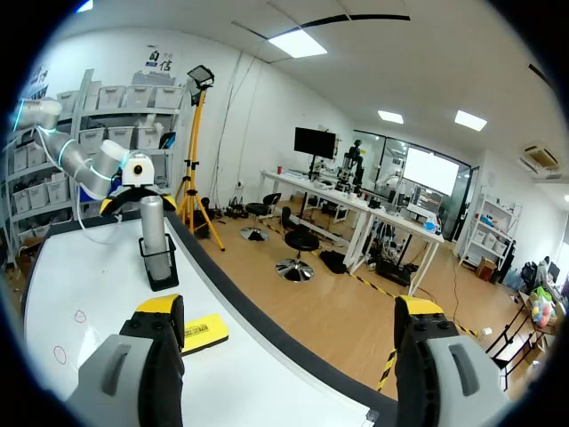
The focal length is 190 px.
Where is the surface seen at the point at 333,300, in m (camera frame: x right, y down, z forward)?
(0.388, 0.718, 1.492)

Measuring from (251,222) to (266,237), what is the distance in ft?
1.547

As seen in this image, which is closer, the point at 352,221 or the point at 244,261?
the point at 244,261

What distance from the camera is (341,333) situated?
3.759ft

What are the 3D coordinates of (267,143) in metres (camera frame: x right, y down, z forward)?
(-0.393, -1.318, 3.143)

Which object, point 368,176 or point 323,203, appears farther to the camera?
point 368,176

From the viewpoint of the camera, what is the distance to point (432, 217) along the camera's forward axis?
148.8 centimetres

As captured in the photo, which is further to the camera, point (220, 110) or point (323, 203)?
point (323, 203)

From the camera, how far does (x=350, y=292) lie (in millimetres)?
1618

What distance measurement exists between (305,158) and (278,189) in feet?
3.215

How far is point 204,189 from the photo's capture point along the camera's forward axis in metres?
2.569

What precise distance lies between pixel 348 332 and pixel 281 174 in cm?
200.0

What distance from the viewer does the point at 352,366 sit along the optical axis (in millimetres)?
862

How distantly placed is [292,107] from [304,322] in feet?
11.675

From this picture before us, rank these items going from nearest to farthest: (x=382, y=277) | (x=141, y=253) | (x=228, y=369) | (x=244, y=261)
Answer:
(x=228, y=369) < (x=141, y=253) < (x=244, y=261) < (x=382, y=277)

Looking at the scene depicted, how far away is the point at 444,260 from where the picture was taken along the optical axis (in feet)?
8.523

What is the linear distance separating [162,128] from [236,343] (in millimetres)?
1922

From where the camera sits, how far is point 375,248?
2511mm

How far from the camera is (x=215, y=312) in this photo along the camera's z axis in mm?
318

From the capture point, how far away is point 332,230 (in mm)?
3055

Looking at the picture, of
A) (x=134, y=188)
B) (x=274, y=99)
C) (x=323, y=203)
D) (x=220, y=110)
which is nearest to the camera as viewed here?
(x=134, y=188)

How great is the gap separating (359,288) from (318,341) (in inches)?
31.67

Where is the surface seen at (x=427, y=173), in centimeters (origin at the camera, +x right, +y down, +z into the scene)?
(144.2, -45.9, 153.5)
